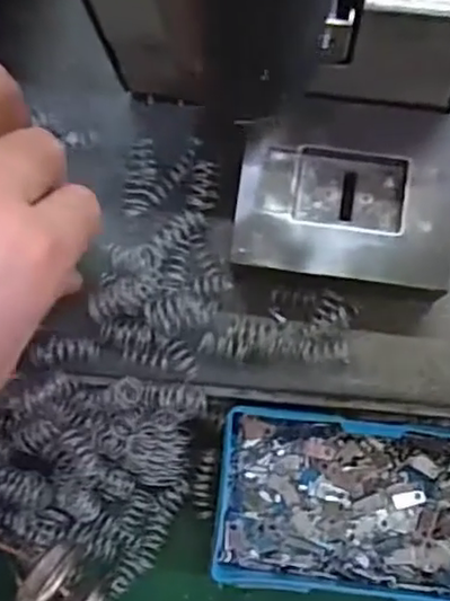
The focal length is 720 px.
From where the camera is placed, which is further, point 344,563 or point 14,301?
point 344,563

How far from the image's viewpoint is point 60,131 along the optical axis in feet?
0.972

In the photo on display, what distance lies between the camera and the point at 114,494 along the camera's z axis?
298 mm

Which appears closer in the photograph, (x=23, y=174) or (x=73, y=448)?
(x=23, y=174)

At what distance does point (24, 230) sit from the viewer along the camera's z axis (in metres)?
0.204

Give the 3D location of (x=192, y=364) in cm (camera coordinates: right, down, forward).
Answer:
(-1.3, 2.5, 27.8)

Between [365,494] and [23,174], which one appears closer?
[23,174]

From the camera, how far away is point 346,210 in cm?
27.3

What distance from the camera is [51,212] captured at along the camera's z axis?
22.0cm

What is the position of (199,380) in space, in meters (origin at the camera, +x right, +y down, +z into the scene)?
(-0.010, 0.031, 0.279)

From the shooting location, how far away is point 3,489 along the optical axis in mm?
293

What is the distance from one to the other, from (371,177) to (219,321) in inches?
3.15

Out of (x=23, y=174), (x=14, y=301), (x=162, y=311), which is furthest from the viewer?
(x=162, y=311)

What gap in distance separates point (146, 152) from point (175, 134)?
0.014 metres

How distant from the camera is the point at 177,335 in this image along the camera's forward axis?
0.277 m

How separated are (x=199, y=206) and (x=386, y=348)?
9.2 cm

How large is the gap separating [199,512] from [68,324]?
9.6 cm

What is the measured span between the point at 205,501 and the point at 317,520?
1.87 inches

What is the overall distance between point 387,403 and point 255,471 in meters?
0.062

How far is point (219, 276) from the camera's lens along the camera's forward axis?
0.940 feet

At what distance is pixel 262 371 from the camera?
281mm

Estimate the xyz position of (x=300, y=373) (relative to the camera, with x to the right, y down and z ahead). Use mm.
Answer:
(30, 29, 281)

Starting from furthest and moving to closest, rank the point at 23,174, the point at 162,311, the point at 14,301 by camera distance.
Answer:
the point at 162,311 → the point at 23,174 → the point at 14,301
